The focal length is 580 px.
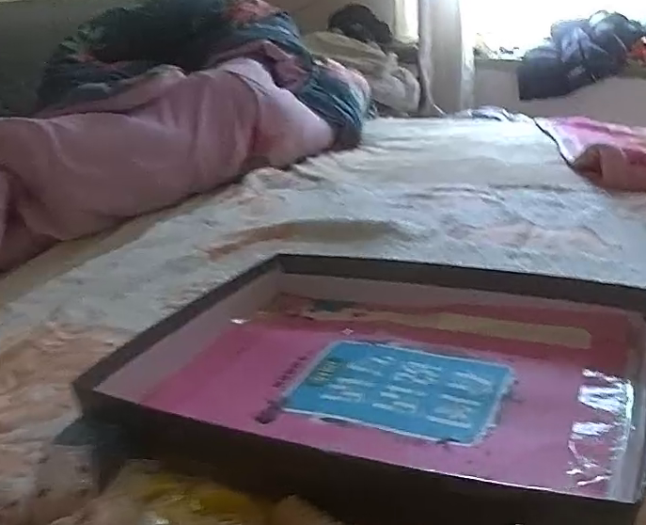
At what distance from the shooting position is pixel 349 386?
0.33m

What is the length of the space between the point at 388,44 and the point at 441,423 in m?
2.58

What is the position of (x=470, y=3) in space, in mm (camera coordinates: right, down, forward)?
(633, -1306, 2589)

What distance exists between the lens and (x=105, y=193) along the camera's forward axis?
0.84m

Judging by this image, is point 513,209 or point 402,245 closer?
point 402,245

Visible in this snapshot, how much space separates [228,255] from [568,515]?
514 mm

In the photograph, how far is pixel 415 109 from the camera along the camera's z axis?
245.6 centimetres

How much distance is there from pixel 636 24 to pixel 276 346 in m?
2.93

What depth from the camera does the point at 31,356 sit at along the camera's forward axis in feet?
1.53

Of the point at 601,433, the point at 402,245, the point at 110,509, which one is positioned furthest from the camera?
the point at 402,245

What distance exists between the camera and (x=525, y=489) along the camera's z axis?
0.18 meters

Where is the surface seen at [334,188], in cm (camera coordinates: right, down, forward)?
(1.4, -11.2, 87.5)

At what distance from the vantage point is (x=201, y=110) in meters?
0.95

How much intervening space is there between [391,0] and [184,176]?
2.18 metres

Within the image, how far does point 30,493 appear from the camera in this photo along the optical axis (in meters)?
0.22

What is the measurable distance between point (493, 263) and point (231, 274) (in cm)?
25.9

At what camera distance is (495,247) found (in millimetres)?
551

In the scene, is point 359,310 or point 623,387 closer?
point 623,387

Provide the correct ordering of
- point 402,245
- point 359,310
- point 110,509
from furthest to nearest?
point 402,245 → point 359,310 → point 110,509

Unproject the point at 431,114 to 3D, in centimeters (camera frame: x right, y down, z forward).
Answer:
(46.1, -68.9, 256.8)

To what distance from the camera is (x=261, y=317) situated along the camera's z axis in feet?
1.48

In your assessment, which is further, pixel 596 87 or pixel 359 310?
pixel 596 87

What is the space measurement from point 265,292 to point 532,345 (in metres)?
0.22
